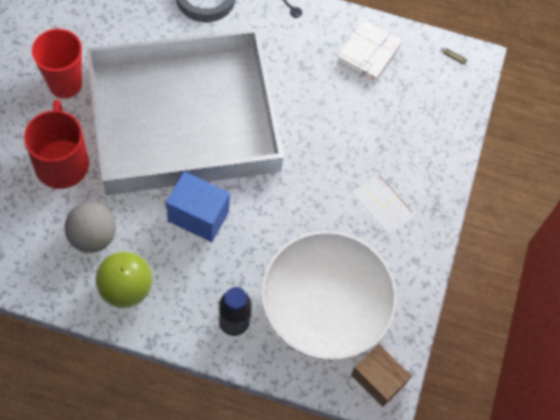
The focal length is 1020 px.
The surface at (269,123) lies at roughly 1.6 m from the camera.
The box at pixel (368,52) lies at roughly 1.6 m from the camera.
The surface at (120,360) lies at roughly 2.1 m from the camera.
The surface at (302,256) lies at roughly 1.5 m from the camera.
The card at pixel (384,204) lies at roughly 1.6 m from the camera.
The surface at (391,39) lies at roughly 1.6 m from the camera.
